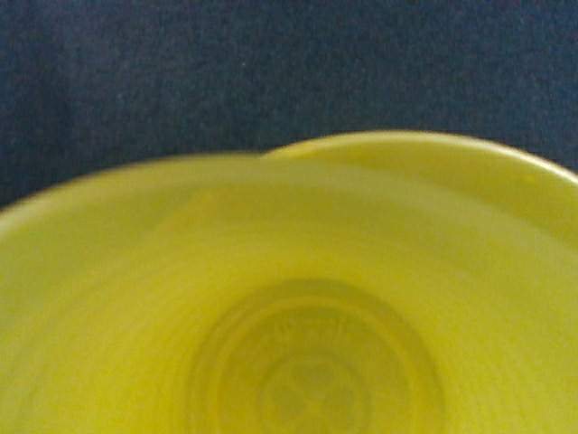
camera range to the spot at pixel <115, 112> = 13.4 cm
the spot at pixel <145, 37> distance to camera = 13.4 cm
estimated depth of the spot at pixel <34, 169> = 13.4 cm
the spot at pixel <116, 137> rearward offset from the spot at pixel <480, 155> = 4.4 cm
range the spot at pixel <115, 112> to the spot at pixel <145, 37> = 2.0 cm
